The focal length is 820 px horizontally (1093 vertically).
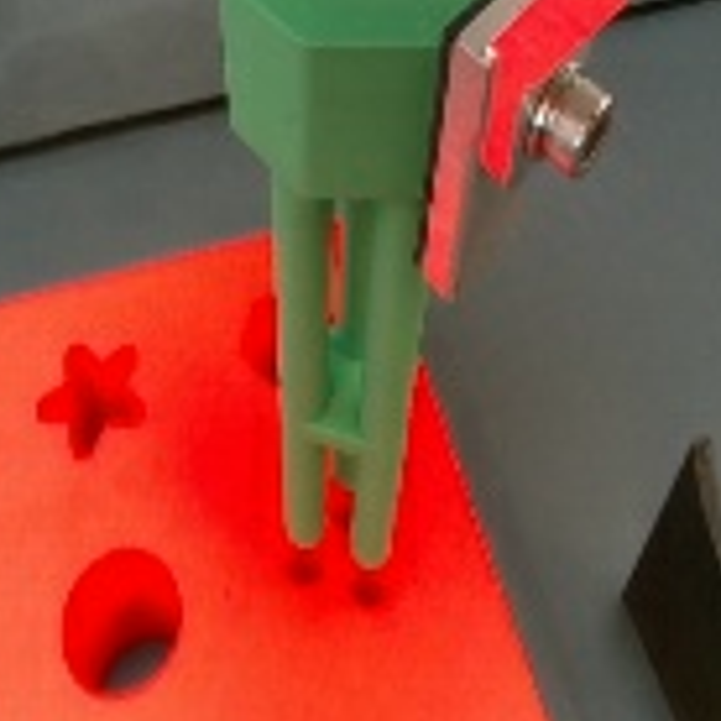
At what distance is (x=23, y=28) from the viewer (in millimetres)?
397

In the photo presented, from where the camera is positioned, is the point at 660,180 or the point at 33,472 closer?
the point at 33,472

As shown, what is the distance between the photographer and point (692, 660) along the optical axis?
27.2cm

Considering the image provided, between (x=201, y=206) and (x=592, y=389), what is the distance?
0.19 m

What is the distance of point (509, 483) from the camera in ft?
1.08

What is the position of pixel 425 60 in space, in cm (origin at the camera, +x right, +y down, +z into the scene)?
(0.9, -3.2, 11.4)

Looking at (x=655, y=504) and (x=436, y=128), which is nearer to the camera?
(x=436, y=128)

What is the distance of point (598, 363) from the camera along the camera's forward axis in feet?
1.19

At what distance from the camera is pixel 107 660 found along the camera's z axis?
0.27 meters

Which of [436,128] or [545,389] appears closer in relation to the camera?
[436,128]

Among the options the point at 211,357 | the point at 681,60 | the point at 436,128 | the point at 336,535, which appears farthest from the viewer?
the point at 681,60

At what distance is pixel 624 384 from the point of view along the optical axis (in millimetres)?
357

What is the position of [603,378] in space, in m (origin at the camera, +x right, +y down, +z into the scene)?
(0.104, 0.006, 0.357)

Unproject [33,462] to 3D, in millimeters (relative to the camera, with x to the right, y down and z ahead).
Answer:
(-108, 25, 267)

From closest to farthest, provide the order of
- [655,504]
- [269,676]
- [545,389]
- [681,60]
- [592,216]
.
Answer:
[269,676] < [655,504] < [545,389] < [592,216] < [681,60]

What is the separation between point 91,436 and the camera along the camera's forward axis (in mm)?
305

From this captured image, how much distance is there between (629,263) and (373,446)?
242 millimetres

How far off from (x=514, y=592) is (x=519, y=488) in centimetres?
3.5

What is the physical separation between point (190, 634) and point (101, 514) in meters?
0.04

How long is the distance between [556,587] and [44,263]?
0.819 ft

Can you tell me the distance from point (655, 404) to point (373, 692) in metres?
0.18

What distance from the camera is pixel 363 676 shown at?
0.24 meters

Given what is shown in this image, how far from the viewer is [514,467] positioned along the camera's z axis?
334 mm
